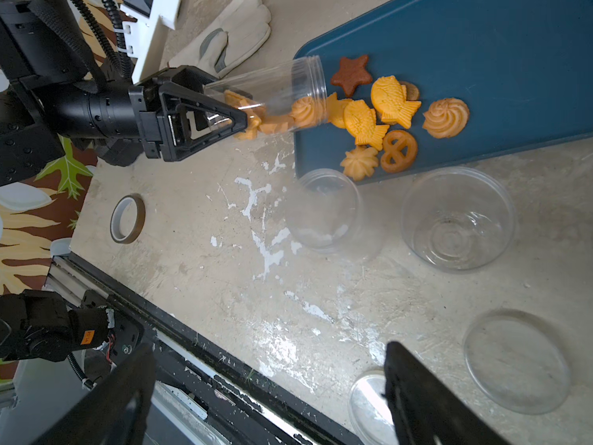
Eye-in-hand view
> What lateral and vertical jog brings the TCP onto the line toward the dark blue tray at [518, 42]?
Just 251 millimeters right and 107 millimeters up.
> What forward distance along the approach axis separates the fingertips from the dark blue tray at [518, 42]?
About 249 millimeters, forward only.
